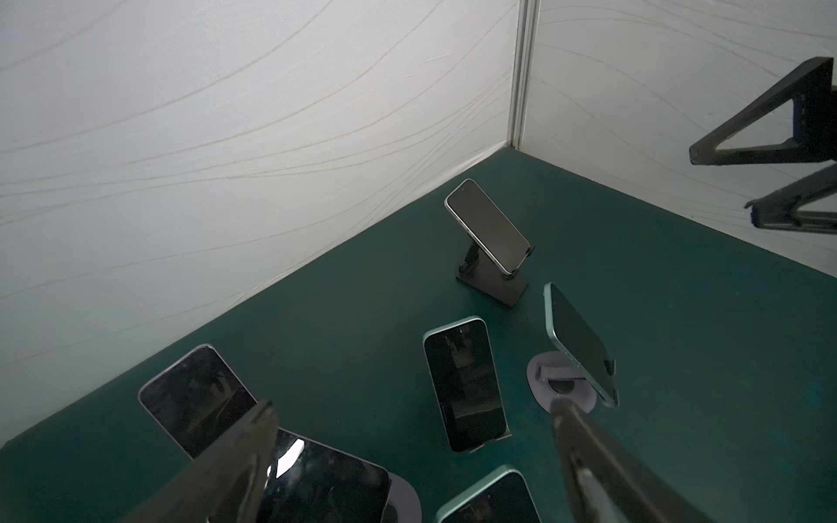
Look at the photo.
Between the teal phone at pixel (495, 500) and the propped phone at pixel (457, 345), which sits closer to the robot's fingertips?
the teal phone

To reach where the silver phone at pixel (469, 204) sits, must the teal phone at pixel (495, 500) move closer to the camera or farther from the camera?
farther

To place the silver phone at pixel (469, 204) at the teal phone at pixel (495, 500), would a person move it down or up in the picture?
down

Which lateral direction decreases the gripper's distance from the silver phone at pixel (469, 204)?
right

